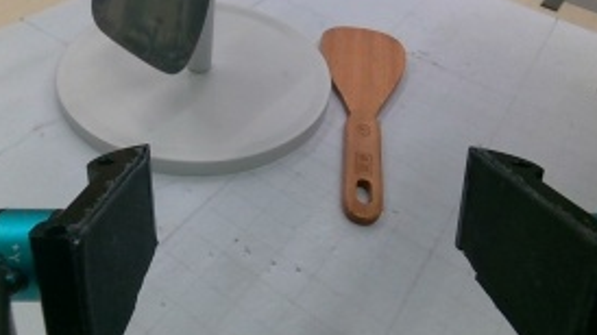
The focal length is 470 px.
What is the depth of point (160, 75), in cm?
35.6
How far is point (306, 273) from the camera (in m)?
0.262
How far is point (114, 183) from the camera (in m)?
0.084
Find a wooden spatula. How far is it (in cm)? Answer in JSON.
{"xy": [364, 55], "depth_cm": 40.9}
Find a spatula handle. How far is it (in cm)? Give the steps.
Pixel: (362, 179)
Opposite edges: (345, 168), (380, 168)
Size in the image = 380 - 345 = 35 px
Real size ≈ 2.3 cm
Depth = focal length · real size / size in the image = 470 · 2.3 / 35 = 30.9 cm
